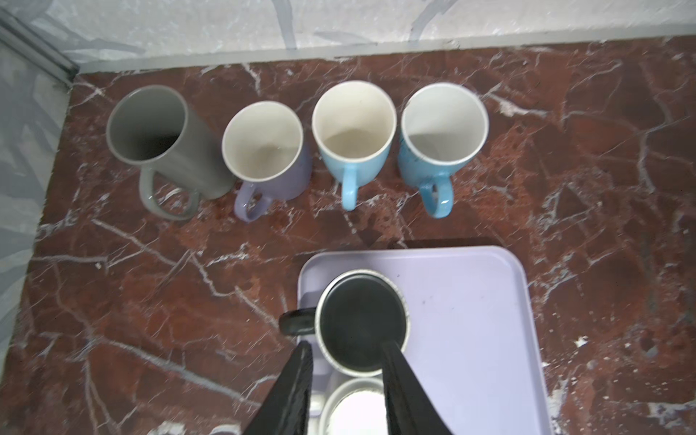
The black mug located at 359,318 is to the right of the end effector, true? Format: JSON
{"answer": true}

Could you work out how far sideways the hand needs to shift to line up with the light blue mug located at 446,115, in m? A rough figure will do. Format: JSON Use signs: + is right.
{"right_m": 0.11}

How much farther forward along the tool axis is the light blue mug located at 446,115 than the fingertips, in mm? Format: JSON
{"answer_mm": 215}

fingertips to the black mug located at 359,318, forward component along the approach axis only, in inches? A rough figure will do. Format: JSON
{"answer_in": 3}

